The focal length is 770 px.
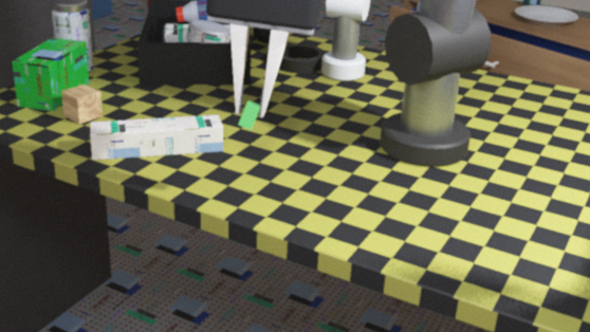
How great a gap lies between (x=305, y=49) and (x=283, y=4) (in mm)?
613

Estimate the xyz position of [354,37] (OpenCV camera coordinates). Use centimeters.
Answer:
(10.9, -23.4, 141.2)

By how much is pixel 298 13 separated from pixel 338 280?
156.2 cm

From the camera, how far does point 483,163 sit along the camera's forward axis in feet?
3.778

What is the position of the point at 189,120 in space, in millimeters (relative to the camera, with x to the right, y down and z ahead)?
(-157, -69, 1142)

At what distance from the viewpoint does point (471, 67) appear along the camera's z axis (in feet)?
3.636

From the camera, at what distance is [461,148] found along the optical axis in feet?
3.725

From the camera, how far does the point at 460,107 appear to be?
4.400 feet

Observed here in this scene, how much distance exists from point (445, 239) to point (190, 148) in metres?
0.396

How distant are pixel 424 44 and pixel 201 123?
339mm

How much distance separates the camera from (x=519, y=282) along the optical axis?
2.904 feet

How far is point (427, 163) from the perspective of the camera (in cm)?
112.6

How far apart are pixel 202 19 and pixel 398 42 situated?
0.540 metres

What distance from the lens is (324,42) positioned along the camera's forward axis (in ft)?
5.338

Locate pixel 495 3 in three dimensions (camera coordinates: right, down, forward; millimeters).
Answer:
(590, -479, 2308)

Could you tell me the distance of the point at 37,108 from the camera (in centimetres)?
125.1

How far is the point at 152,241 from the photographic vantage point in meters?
2.516
